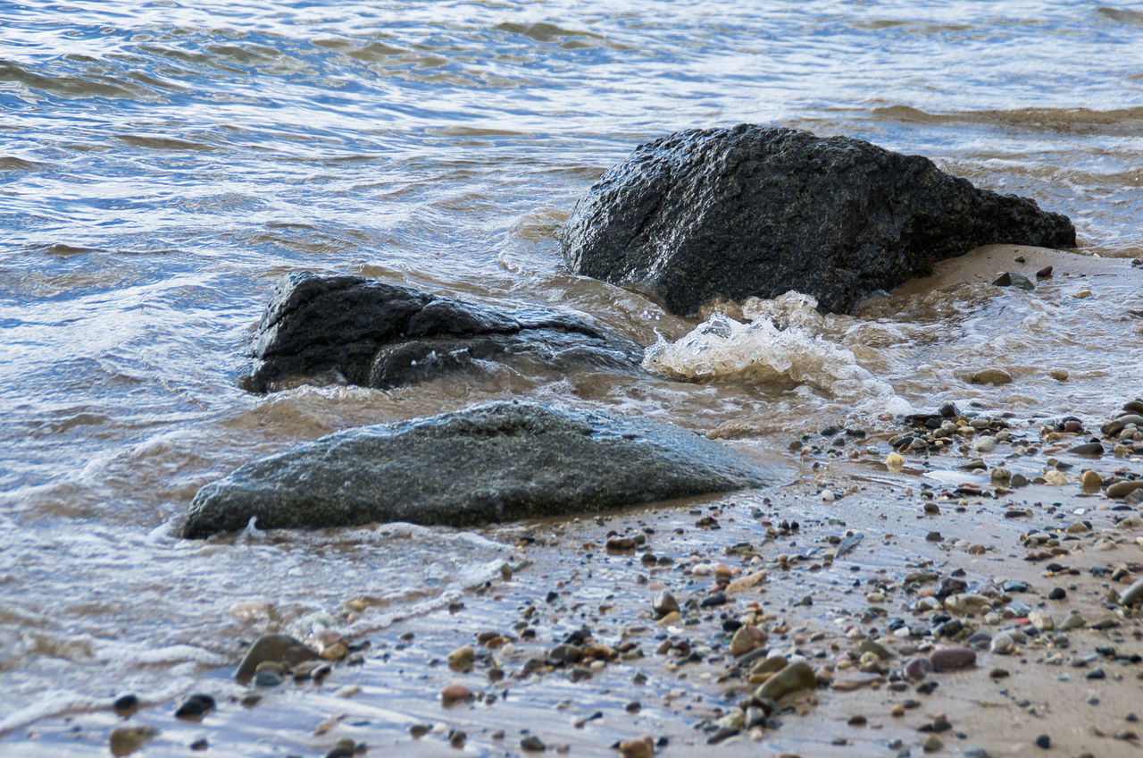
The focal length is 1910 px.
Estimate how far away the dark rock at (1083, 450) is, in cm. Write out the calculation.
Edges: (1068, 452), (1102, 445)
Actual size ≈ 12.2 cm
Size in pixels = √((1102 - 1068)² + (452 - 445)²) = 35 px
Distance = focal length × actual size / size in pixels = 1910 × 12.2 / 35 = 665.8 cm
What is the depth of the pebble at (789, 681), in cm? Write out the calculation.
Edges: (753, 694), (814, 672)
Actual size ≈ 13.6 cm
Size in pixels = √((814 - 753)² + (694 - 672)²) = 65 px
Distance = focal length × actual size / size in pixels = 1910 × 13.6 / 65 = 399.6 cm
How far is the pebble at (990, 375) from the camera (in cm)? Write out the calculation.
Edges: (968, 375), (1012, 377)
Actual size ≈ 19.7 cm
Size in pixels = √((1012 - 968)² + (377 - 375)²) = 44 px
Distance = focal length × actual size / size in pixels = 1910 × 19.7 / 44 = 855.2 cm
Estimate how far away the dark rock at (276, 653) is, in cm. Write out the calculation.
Edges: (234, 677), (316, 651)
Actual size ≈ 20.5 cm
Size in pixels = √((316 - 234)² + (677 - 651)²) = 86 px
Distance = focal length × actual size / size in pixels = 1910 × 20.5 / 86 = 455.3 cm
